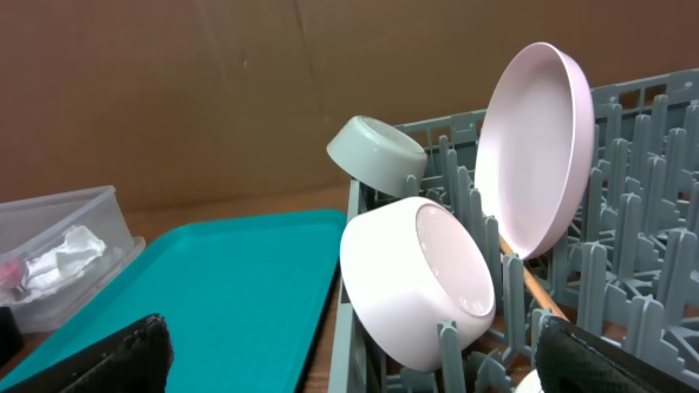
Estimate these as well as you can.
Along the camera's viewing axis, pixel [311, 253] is 475 millimetres out.
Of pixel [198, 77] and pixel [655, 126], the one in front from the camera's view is pixel [655, 126].
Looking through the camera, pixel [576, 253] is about 339 millimetres away.
